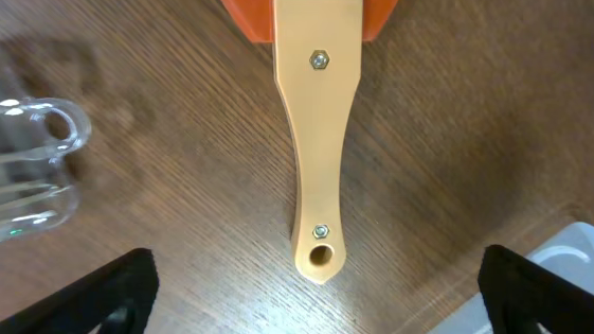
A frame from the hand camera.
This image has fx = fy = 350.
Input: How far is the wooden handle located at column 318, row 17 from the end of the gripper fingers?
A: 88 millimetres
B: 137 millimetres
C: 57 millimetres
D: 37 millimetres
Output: A
